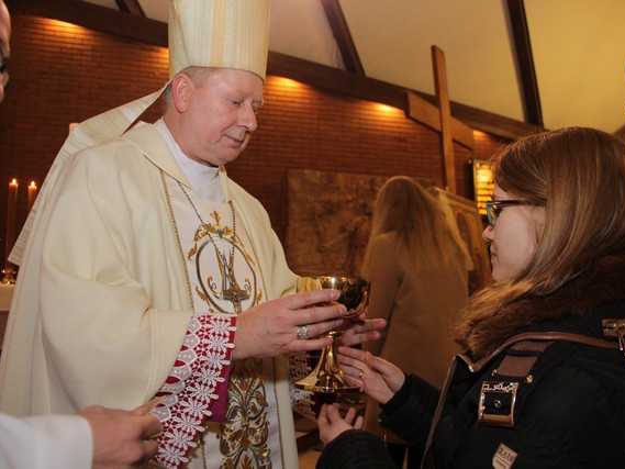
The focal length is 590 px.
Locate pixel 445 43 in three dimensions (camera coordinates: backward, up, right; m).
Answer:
(-9.34, 3.05, 2.12)

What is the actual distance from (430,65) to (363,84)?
120 centimetres

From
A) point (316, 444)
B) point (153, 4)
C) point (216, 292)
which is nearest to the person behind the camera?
point (216, 292)

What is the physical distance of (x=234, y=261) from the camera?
6.75ft

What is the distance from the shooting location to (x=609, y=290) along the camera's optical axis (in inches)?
47.9

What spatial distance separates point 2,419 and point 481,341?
97cm

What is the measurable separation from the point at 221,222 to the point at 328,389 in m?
0.71

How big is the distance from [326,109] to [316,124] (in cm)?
35

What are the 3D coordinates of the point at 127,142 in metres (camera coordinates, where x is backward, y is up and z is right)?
(-2.00, 0.31, -0.63)

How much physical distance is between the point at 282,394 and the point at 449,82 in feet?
30.0

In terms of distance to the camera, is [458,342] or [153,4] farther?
[153,4]

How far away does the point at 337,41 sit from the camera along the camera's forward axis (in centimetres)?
981

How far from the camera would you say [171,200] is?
2006 millimetres

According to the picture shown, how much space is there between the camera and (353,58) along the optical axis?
10.1m

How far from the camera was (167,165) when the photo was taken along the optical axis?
2.01m

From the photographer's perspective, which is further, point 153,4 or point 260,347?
point 153,4

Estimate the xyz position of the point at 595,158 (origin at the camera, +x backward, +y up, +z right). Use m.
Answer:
(-1.34, 0.17, 0.65)

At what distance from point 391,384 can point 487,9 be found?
8481 mm

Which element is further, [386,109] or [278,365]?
[386,109]

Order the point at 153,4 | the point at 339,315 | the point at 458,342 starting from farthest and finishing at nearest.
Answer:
the point at 153,4 > the point at 458,342 > the point at 339,315

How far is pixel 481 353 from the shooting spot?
136 cm

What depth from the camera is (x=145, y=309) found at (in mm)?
1522

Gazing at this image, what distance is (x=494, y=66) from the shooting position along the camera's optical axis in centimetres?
992
